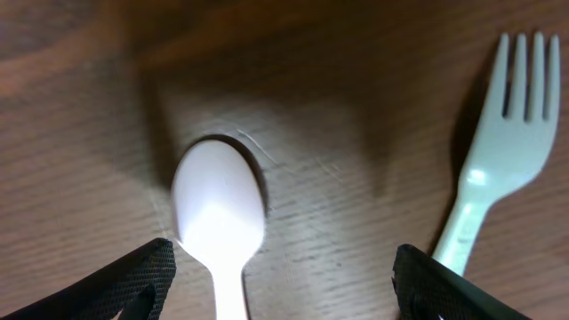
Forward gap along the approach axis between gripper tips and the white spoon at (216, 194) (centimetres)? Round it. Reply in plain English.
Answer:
Along the tool axis, the white spoon at (216, 194) sits beyond the tool tip by 1 centimetre.
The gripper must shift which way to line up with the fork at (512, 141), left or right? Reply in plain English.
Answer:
With respect to the fingers, the fork at (512, 141) is located on the right.
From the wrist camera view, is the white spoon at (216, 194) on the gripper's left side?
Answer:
yes
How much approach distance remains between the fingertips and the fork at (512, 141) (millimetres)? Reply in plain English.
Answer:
Along where the gripper points, the separation between its tips and the fork at (512, 141) is 14 millimetres.
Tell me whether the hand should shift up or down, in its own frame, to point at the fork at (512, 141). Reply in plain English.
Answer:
In gripper coordinates, the vertical direction toward the fork at (512, 141) is up.
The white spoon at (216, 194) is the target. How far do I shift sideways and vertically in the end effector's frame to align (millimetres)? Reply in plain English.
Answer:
In the gripper's own frame, pointing the fingers straight at the white spoon at (216, 194) calls for a shift of 22 millimetres to the left and 20 millimetres up.
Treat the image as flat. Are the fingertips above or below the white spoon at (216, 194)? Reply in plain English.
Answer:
In the image, the fingertips are below the white spoon at (216, 194).
